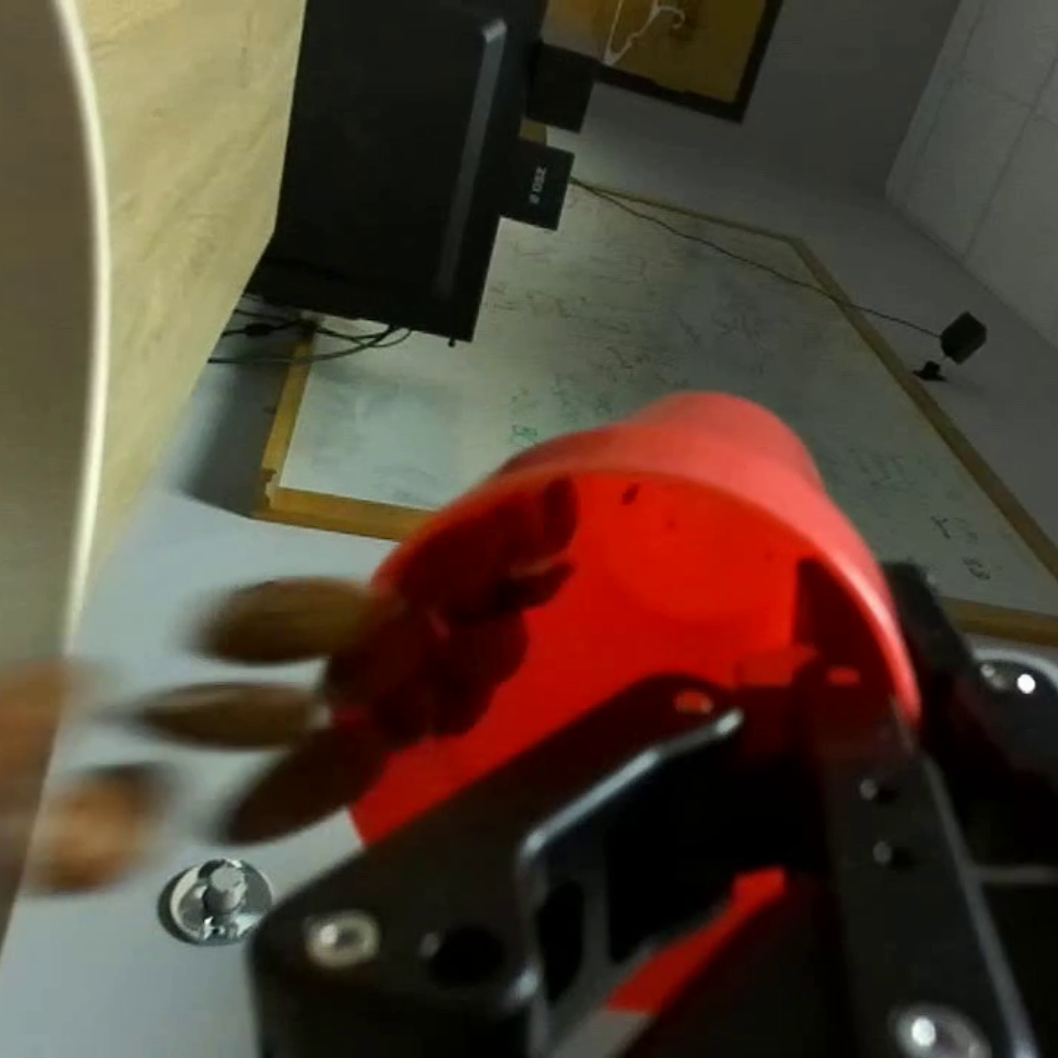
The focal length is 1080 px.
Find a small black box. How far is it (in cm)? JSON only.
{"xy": [538, 184], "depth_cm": 114.1}
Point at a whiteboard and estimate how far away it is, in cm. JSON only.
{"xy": [638, 351], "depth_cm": 149.5}
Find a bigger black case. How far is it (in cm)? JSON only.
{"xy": [388, 163], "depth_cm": 109.2}
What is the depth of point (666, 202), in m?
2.08
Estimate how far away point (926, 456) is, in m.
1.49
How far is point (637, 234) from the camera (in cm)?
188.4
